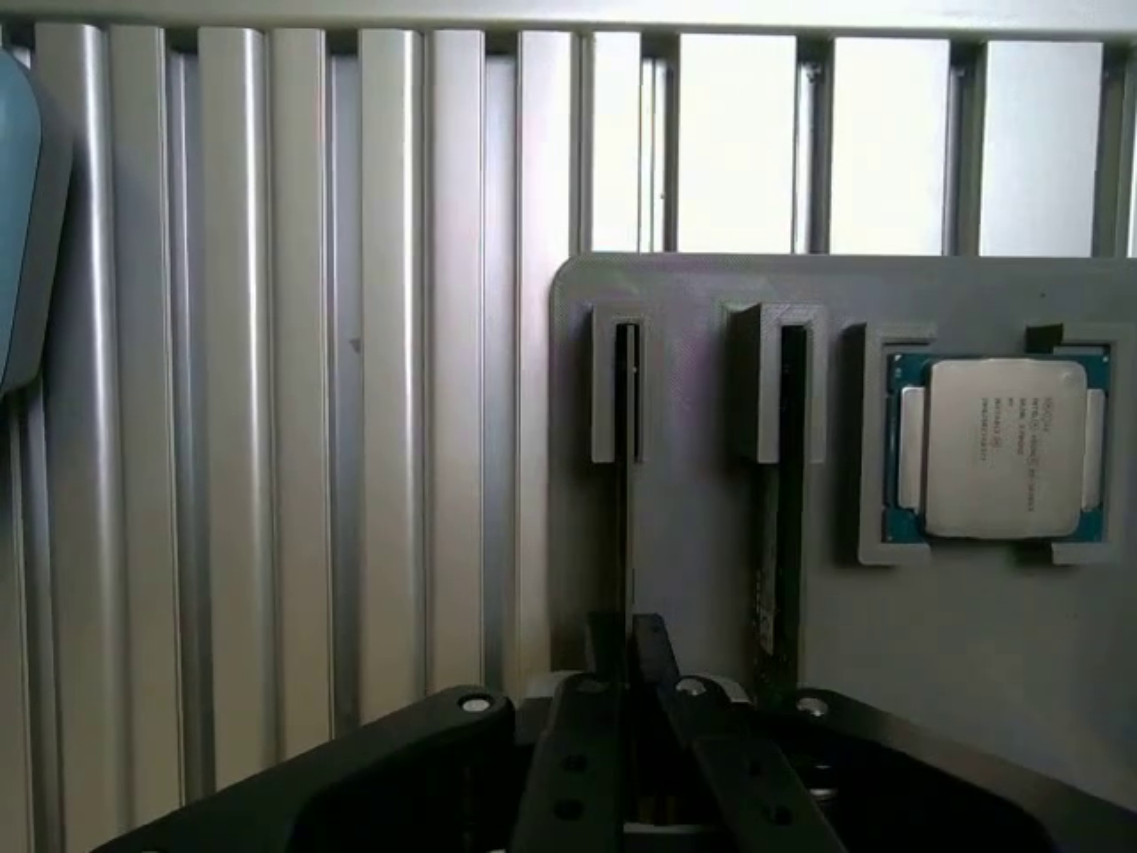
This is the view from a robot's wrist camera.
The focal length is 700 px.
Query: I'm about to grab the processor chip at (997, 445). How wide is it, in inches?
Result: About 1.5 inches.
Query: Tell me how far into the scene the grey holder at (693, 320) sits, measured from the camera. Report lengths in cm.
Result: 17.3 centimetres, roughly.
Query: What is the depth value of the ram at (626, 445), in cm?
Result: 15.2 centimetres, roughly.
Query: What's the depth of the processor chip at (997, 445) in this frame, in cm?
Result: I'd say 16.1 centimetres.
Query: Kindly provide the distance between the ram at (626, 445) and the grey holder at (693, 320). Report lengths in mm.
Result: That's roughly 41 millimetres.
